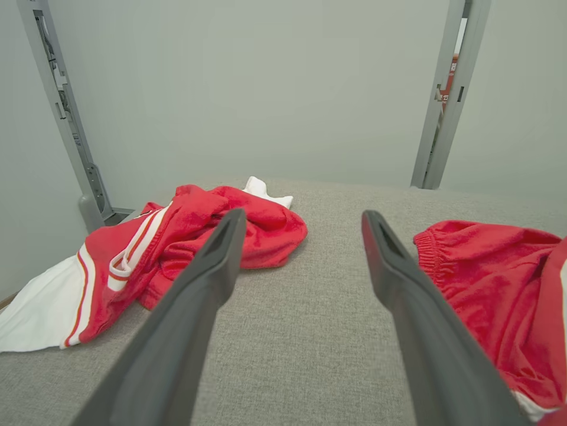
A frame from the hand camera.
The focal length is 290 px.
(1) Estimate the camera's range to the point at x=405, y=34.
Solution: 598 millimetres
(2) From the point at x=405, y=34, how far is the point at x=25, y=312?
Solution: 776 millimetres
(3) distance camera the point at x=71, y=200
Solution: 679 millimetres
(4) Is the separation between the point at x=95, y=165 and the camera under 2000 millimetres?
Solution: yep
(5) Check whether the point at x=263, y=172 lies at a greater depth than the point at x=25, y=312.
Solution: yep
(6) What's the z-distance of the point at x=528, y=234 from the camera?
Solution: 262 millimetres
(7) Depth to the point at x=519, y=134, please.
Solution: 654 millimetres
(8) how far the point at x=263, y=172 from the point at x=528, y=234
Solution: 642 millimetres
